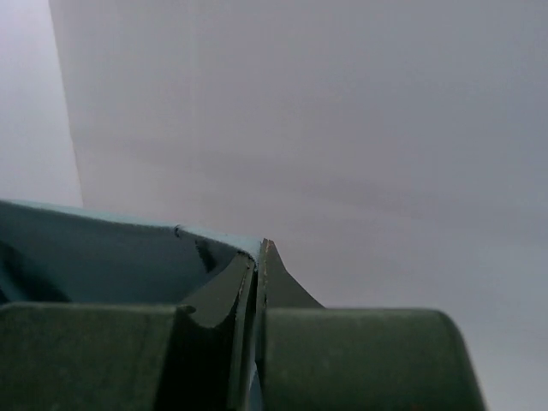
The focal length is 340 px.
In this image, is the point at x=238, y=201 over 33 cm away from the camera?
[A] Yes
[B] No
[A]
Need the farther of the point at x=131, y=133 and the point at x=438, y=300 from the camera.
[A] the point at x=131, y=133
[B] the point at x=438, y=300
[A]
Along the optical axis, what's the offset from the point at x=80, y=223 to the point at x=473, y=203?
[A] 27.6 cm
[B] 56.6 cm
[A]
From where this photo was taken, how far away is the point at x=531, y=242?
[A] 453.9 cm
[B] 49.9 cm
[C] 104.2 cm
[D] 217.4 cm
[B]
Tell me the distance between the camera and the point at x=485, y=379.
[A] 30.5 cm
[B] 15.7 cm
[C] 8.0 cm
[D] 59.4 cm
[D]
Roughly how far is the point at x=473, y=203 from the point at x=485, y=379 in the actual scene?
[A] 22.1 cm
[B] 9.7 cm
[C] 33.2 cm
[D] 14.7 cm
[C]
